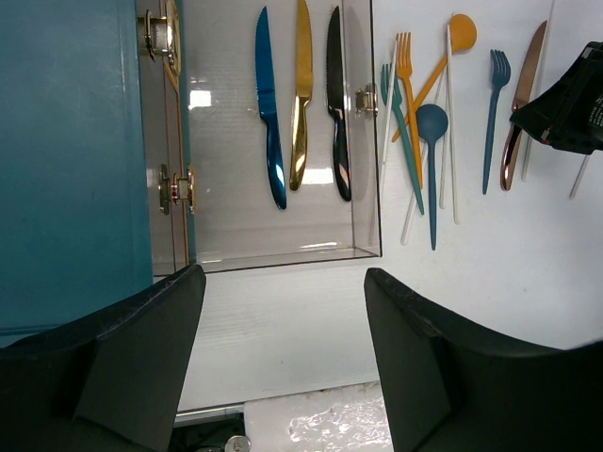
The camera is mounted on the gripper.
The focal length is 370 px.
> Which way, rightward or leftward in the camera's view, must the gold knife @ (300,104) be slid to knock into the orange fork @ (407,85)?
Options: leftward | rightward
rightward
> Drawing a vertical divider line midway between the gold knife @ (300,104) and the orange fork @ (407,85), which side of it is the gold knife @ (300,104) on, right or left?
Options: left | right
left
